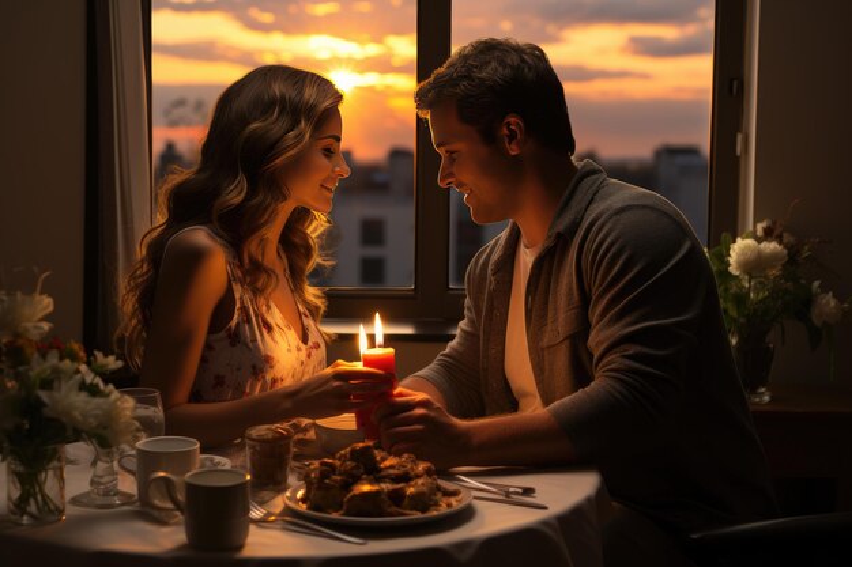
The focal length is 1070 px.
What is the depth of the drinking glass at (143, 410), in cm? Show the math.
Edges: (136, 387), (162, 435)
Actual size across the view ≈ 8.0 cm
Size in pixels = √((162 − 136)² + (435 − 387)²) = 55 px
Depth = focal length × actual size ÷ size in pixels = 1070 × 8.0 ÷ 55 = 155.6 cm
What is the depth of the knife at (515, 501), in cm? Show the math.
Edges: (472, 496), (547, 506)
Actual size across the view ≈ 10.7 cm
Size in pixels = √((547 − 472)² + (506 − 496)²) = 76 px
Depth = focal length × actual size ÷ size in pixels = 1070 × 10.7 ÷ 76 = 150.6 cm
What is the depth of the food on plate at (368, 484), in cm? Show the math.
Edges: (302, 492), (456, 492)
Actual size across the view ≈ 21.0 cm
Size in pixels = 456 − 302 = 154 px
Depth = focal length × actual size ÷ size in pixels = 1070 × 21.0 ÷ 154 = 145.9 cm
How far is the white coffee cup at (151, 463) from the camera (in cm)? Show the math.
Edges: (120, 466), (199, 466)
Actual size across the view ≈ 10.8 cm
Size in pixels = 199 − 120 = 79 px
Depth = focal length × actual size ÷ size in pixels = 1070 × 10.8 ÷ 79 = 146.3 cm
